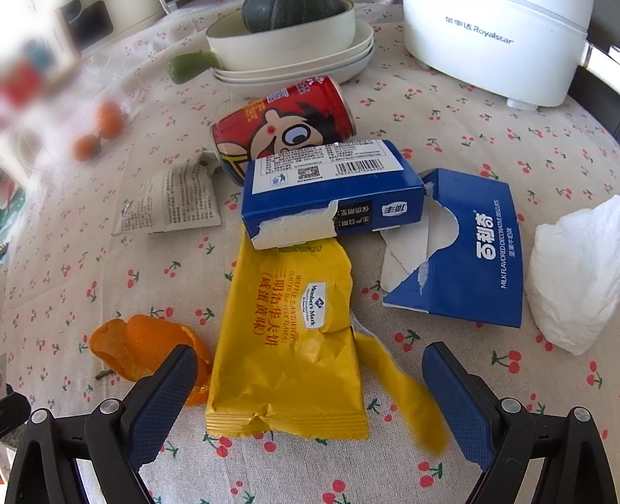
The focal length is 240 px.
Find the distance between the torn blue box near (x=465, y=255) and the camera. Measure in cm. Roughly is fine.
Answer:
12
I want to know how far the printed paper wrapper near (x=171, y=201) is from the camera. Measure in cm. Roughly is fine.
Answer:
17
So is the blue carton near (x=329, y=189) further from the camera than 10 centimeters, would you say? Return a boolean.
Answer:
true
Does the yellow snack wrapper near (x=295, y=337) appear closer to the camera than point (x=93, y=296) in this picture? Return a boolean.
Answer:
true
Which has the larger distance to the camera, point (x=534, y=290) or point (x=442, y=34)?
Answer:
point (x=442, y=34)
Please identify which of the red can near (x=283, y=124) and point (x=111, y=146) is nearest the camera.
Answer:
red can near (x=283, y=124)
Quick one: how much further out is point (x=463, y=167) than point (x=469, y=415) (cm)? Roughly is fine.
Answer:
11
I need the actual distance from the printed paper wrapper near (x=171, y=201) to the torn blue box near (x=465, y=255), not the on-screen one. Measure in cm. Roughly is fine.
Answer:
18
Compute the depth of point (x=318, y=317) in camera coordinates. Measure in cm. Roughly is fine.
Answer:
13
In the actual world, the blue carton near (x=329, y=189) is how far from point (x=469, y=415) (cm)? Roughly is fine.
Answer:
11
